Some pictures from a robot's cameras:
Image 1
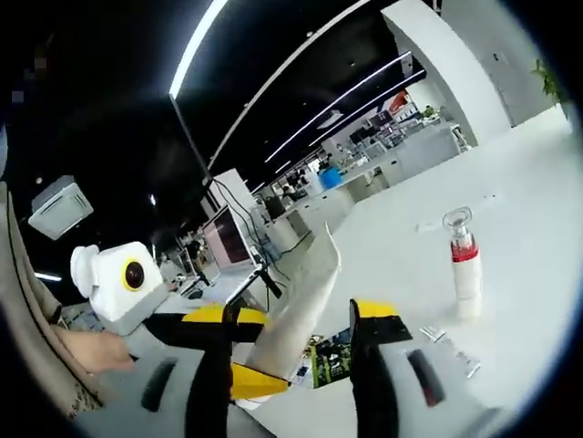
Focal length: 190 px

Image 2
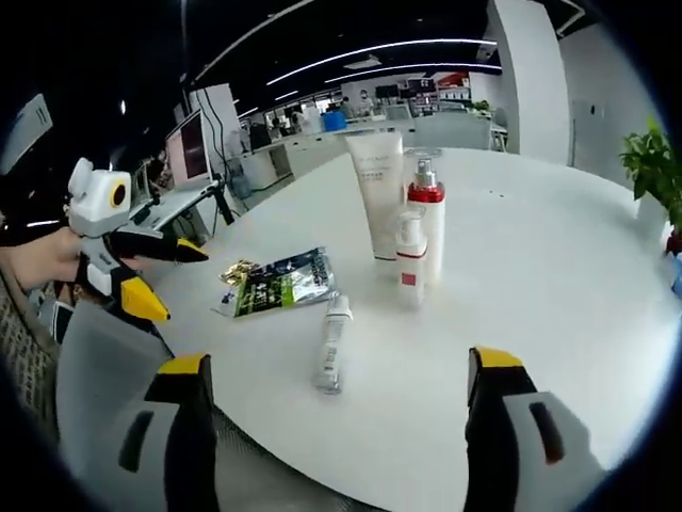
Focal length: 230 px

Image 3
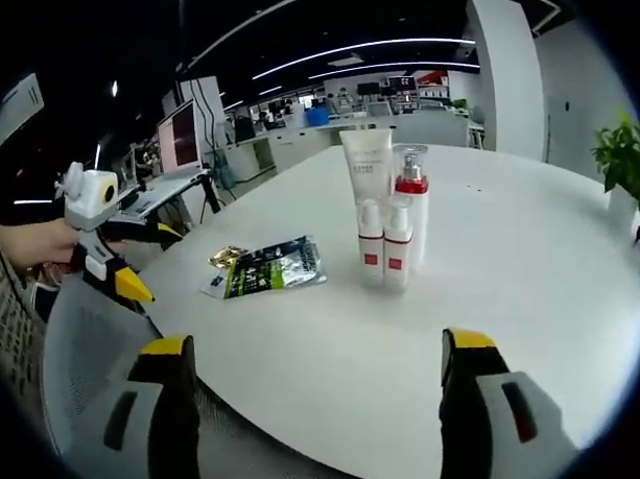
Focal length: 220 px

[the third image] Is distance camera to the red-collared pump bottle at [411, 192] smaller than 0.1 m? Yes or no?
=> no
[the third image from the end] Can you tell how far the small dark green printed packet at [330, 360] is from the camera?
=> ~0.266 m
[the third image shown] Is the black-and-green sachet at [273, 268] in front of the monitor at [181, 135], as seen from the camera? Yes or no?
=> yes
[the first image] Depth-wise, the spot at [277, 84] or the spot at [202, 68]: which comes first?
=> the spot at [202, 68]
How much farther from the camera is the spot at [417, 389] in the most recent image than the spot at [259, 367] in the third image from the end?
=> 0.061 m
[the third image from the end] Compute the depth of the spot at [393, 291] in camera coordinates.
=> ~0.338 m
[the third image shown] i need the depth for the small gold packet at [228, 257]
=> ~0.403 m
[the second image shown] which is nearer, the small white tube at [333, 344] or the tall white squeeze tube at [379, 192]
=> the small white tube
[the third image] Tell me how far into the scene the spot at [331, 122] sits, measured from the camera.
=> ~2.701 m
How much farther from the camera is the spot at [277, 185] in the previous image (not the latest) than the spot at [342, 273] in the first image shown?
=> 2.993 m
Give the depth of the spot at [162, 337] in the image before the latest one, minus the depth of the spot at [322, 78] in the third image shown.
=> -4.067 m
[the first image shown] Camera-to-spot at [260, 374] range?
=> ~0.089 m
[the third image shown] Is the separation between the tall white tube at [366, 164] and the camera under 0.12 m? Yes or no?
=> no
